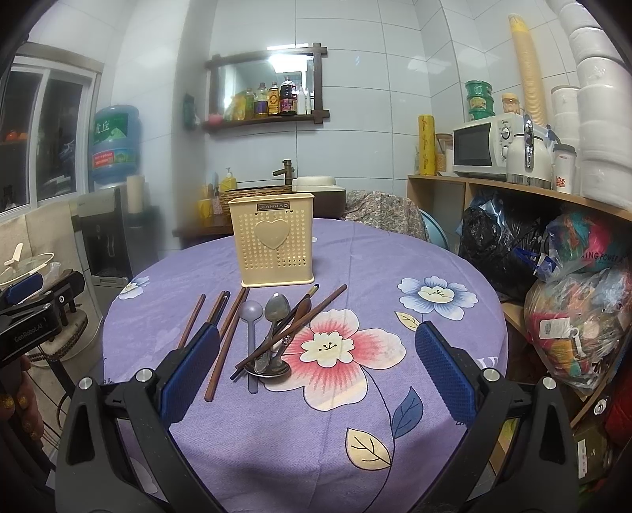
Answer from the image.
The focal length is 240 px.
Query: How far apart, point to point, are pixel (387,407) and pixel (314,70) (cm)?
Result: About 160.9cm
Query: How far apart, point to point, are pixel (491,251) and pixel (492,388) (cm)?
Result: About 78.4cm
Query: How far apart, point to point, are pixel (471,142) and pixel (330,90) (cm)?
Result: About 88.9cm
